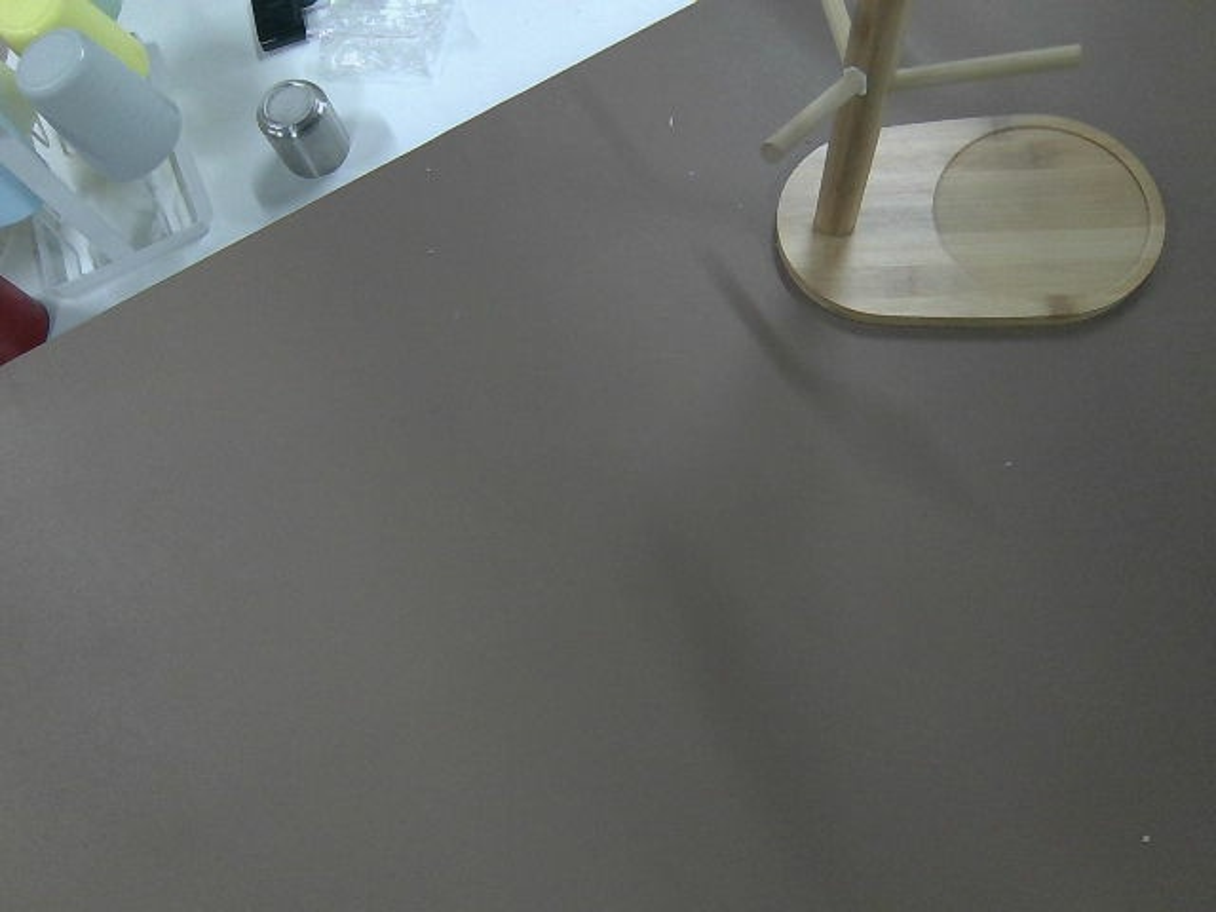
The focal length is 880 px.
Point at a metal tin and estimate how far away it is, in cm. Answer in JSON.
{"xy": [297, 118], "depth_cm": 66.9}
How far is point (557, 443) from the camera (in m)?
0.508
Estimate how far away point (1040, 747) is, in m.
0.429
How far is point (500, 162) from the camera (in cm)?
57.7
